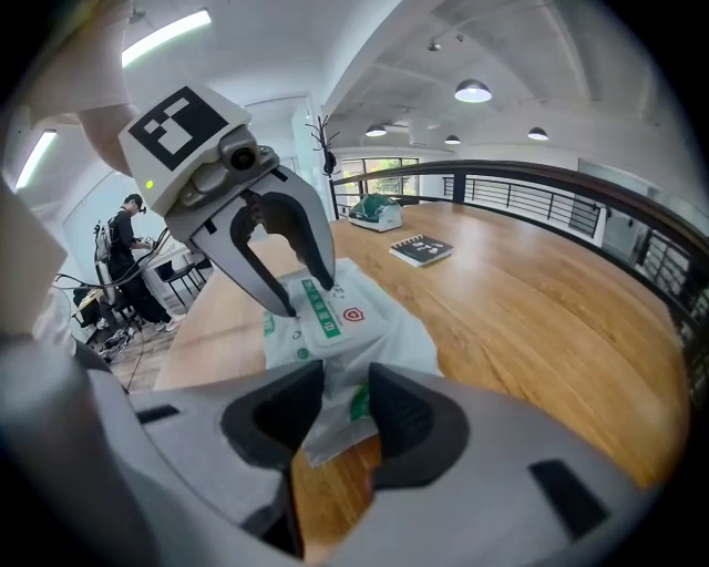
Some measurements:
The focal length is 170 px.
Q: How much farther away does the point at (348, 130) sit than the lid near (332, 316)? Give it in mm.
A: 3493 mm
Q: So how far away from us is the point at (331, 287) in this picture? Give it in mm.
A: 143 mm
Q: Need to know the nearer one: the point at (356, 367) or the point at (349, 275).
A: The point at (356, 367)
